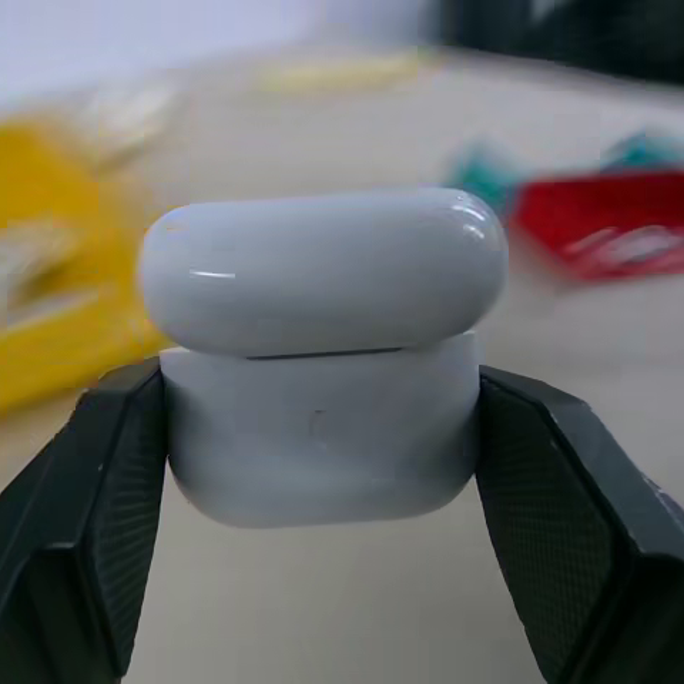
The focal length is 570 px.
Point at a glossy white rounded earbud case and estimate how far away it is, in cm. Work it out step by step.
Pixel: (324, 381)
Edges: (318, 197), (341, 521)
Apparent size = √((341 - 318)² + (521 - 197)²) = 325 px
Physical size ≈ 4.9 cm
Depth = focal length × physical size / apparent size = 570 × 4.9 / 325 = 8.6 cm
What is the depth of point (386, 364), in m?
0.085
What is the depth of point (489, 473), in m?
0.088
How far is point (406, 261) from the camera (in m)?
0.076
